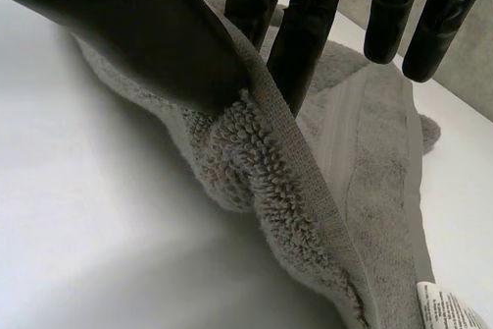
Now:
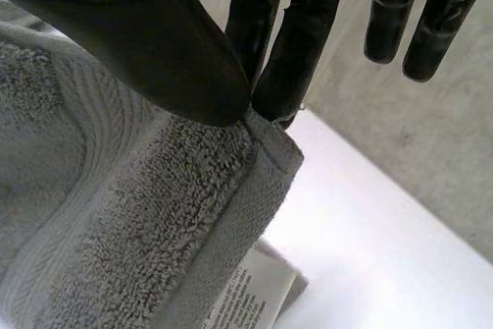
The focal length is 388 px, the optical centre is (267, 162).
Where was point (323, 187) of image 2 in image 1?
[474, 161]
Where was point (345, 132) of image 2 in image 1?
[479, 101]
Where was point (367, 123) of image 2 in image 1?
out of view
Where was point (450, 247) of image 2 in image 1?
out of view
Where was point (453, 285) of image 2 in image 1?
out of view
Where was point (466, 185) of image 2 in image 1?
out of view
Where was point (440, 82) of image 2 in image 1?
out of view
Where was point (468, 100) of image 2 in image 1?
out of view
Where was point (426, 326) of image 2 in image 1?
out of view
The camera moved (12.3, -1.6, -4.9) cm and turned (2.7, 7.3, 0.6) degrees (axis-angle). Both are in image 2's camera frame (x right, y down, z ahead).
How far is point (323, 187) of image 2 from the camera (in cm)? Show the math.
In image 1: (474, 161)
Lens distortion: small
With the camera's turn undone = (474, 161) rotated by (-2.7, -7.3, -0.6) degrees = (414, 177)
Parallax in x = 414 - 323 = 91 px
Pixels from centre = 414 - 267 = 147 px
Depth = (focal length * move right - pixels from centre * move ahead) / parallax = (388 * 12.3 - 147 * (-4.9)) / 91 = (4772.4 - (-720.3)) / 91 = 5492.7 / 91 = 60.4 cm
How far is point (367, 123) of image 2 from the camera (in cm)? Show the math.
In image 1: out of view, so can't triangulate
Estimated depth: about 71.2 cm
